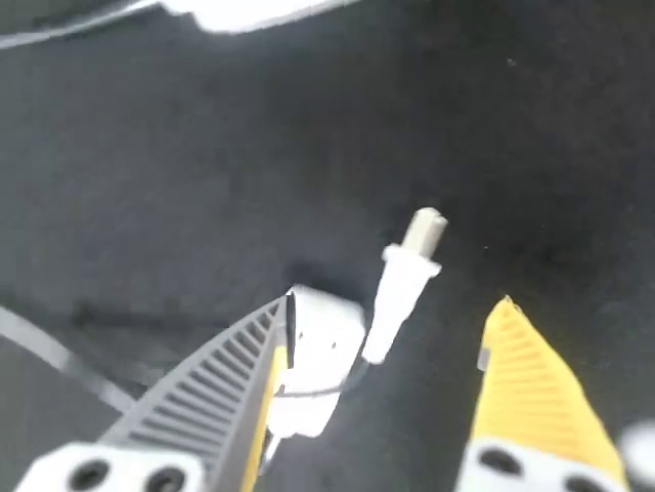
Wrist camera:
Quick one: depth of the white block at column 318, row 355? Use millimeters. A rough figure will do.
163 millimeters

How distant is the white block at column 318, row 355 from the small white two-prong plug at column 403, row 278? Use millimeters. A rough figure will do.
40 millimeters

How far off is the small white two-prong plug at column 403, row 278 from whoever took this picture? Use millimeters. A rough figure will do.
158 millimeters

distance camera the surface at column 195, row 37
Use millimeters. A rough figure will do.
148 millimeters

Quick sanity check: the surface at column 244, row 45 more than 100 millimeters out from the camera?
yes

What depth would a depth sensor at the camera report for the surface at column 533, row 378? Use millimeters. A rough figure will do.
94 millimeters

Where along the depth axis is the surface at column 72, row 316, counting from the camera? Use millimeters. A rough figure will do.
185 millimeters

